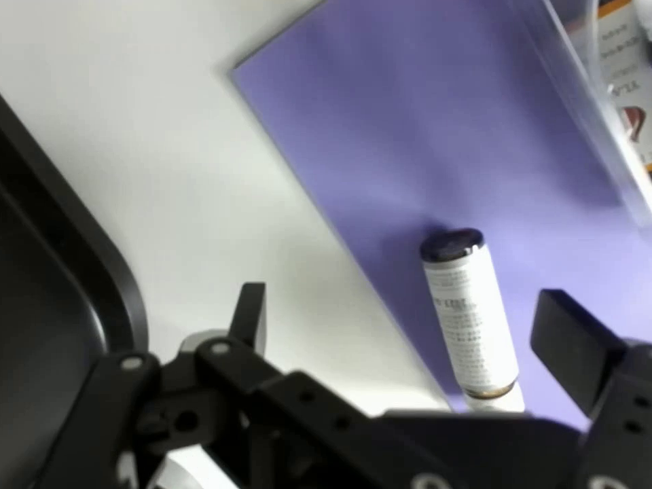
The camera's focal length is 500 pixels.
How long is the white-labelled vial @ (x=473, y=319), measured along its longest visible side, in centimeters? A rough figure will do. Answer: 7 centimeters
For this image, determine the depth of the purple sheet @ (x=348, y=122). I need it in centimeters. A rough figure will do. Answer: 18 centimeters
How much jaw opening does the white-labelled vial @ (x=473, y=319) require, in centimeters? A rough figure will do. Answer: 2 centimeters
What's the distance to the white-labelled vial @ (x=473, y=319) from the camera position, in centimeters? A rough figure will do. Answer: 18 centimeters
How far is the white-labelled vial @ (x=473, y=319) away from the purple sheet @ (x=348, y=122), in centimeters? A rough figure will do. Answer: 8 centimeters
